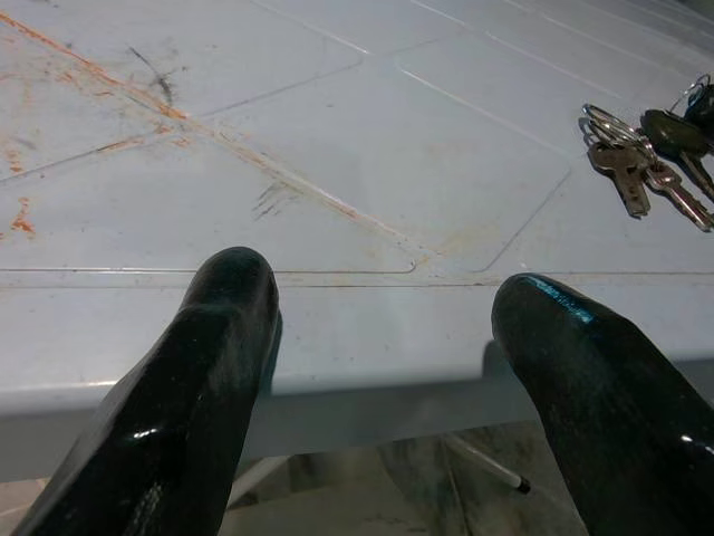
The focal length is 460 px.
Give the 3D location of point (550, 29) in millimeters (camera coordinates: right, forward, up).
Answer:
(149, 357, 189)

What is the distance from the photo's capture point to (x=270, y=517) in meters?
0.78

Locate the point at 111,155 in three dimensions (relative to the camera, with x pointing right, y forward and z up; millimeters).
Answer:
(-75, 135, 34)

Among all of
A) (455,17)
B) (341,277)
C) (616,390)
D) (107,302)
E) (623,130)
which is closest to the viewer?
(616,390)

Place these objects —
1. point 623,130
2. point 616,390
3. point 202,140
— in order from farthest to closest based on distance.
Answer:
point 623,130 → point 202,140 → point 616,390

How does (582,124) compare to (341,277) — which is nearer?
(341,277)

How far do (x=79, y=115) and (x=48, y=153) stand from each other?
2.2 centimetres

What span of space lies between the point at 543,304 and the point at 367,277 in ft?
0.17

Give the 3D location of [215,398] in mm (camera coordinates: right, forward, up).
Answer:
(-22, 67, -19)

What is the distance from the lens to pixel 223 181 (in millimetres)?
139

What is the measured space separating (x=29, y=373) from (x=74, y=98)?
0.10m

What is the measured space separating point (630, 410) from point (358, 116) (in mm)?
151

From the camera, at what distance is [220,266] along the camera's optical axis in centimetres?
9.7

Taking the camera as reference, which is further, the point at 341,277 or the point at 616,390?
the point at 341,277

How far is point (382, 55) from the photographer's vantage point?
9.18 inches

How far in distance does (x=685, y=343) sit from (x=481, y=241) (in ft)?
0.23

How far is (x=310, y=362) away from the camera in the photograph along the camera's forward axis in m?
0.10

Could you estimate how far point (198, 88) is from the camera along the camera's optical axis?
170mm

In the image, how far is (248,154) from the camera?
15.1 cm

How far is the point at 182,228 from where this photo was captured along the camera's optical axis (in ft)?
0.40

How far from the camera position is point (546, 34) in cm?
34.3

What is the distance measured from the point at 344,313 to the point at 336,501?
0.81 metres

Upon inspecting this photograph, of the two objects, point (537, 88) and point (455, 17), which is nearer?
point (537, 88)
